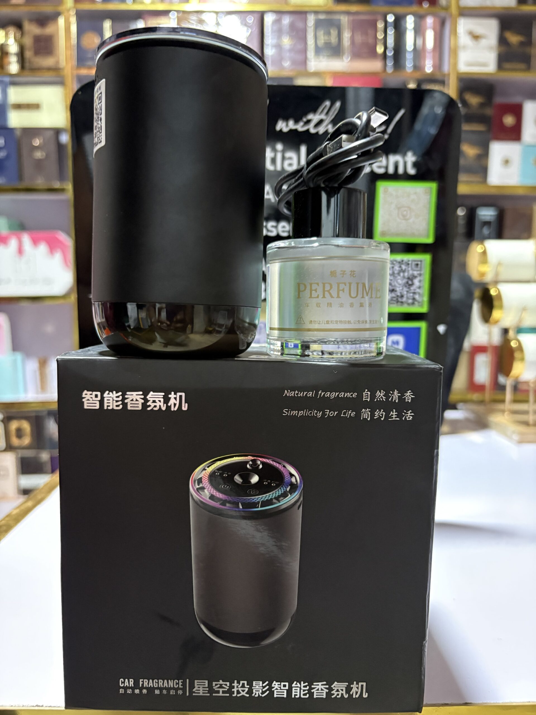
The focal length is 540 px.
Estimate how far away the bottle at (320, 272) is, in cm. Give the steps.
Opposite edges: (325, 188), (325, 358)
Physical size ≈ 6.6 cm
Size in the image = 358 - 188 = 170 px
Distance from the camera = focal length · physical size / size in the image = 540 · 6.6 / 170 = 21.0 cm
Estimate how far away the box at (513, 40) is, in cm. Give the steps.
Opposite edges: (516, 17), (514, 70)
Physical size ≈ 12.9 cm
Size in the image = √((516 - 514)² + (70 - 17)²) = 53 px
Distance from the camera = focal length · physical size / size in the image = 540 · 12.9 / 53 = 131.4 cm
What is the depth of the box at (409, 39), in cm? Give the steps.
Opposite edges: (409, 14), (408, 71)
Physical size ≈ 14.0 cm
Size in the image = √((409 - 408)² + (71 - 14)²) = 57 px
Distance from the camera = focal length · physical size / size in the image = 540 · 14.0 / 57 = 132.6 cm
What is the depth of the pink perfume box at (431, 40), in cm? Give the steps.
Opposite edges: (431, 15), (430, 72)
Physical size ≈ 14.0 cm
Size in the image = √((431 - 430)² + (72 - 15)²) = 57 px
Distance from the camera = focal length · physical size / size in the image = 540 · 14.0 / 57 = 132.6 cm
